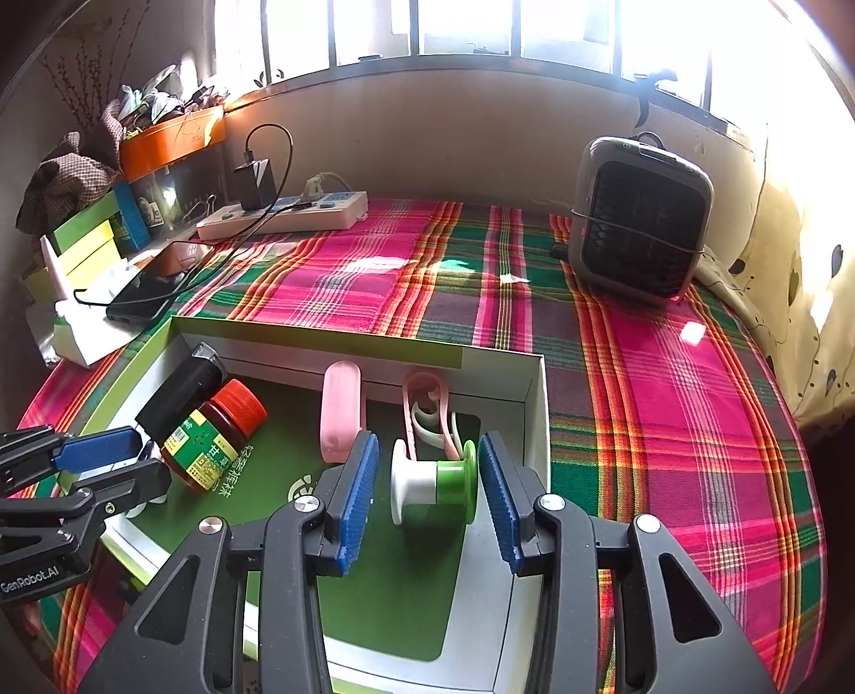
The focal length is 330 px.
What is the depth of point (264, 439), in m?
0.154
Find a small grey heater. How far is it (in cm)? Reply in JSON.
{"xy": [641, 219], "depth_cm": 19.6}
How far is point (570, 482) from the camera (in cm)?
13.7
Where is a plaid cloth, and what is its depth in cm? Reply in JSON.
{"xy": [668, 373], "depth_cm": 18.3}
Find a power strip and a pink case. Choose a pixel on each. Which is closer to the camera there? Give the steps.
Power strip: pixel (284, 214), depth ≈ 34.4 cm
Pink case: pixel (340, 411), depth ≈ 13.9 cm
Compare the depths: 13.9 < 34.4
Closer: pink case
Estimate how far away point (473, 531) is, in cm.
12.2
